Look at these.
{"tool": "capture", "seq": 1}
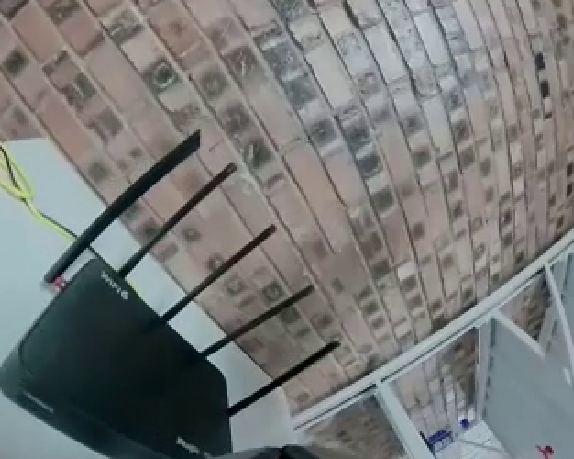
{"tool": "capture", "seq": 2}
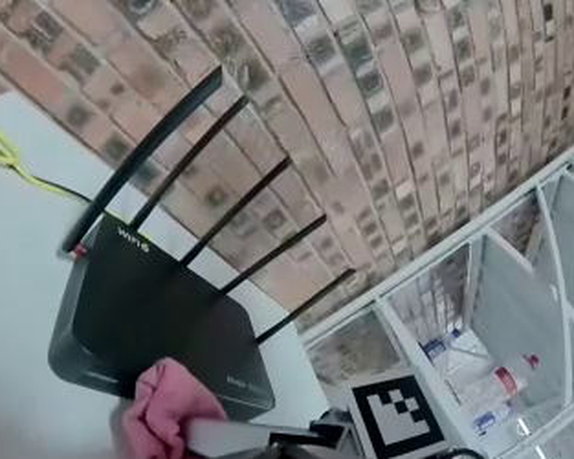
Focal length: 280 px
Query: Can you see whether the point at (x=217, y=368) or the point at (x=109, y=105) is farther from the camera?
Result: the point at (x=109, y=105)
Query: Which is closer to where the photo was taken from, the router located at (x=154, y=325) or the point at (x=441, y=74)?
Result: the router located at (x=154, y=325)
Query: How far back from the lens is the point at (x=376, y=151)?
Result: 62.0 cm
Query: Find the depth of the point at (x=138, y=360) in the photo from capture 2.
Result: 17.3 cm
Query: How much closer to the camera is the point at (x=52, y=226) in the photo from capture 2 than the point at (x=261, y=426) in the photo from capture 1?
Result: 20.5 cm
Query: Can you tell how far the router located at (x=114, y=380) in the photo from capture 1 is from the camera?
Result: 18.8 cm
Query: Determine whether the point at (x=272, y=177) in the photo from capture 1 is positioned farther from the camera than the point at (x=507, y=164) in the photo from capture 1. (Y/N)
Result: N
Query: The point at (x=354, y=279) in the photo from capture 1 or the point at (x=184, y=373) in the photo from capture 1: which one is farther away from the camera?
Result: the point at (x=354, y=279) in the photo from capture 1
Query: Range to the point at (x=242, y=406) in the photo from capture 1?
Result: 33.0 cm
